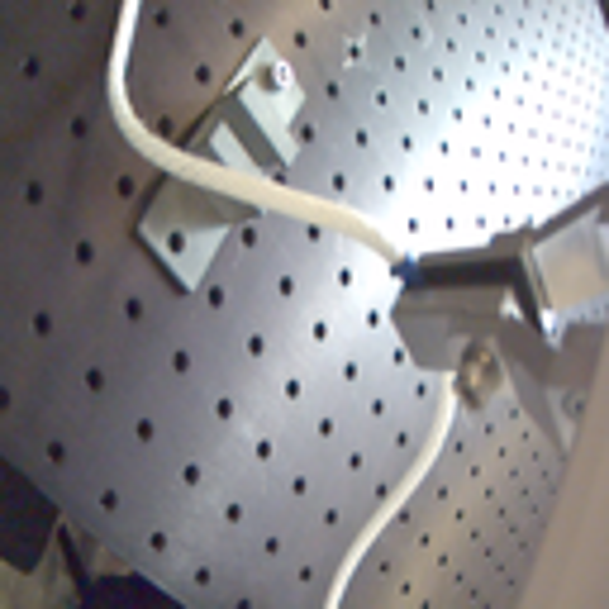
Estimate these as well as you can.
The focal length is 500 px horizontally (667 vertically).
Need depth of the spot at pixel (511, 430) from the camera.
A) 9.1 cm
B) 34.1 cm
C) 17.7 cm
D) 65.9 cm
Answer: B
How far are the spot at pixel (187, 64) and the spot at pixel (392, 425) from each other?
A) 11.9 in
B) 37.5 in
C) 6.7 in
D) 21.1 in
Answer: C
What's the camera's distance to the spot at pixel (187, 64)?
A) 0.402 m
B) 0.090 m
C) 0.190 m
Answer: C
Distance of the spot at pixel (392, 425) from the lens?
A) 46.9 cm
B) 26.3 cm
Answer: B
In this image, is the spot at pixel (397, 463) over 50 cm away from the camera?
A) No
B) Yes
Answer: A
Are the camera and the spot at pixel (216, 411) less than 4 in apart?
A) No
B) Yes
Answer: A
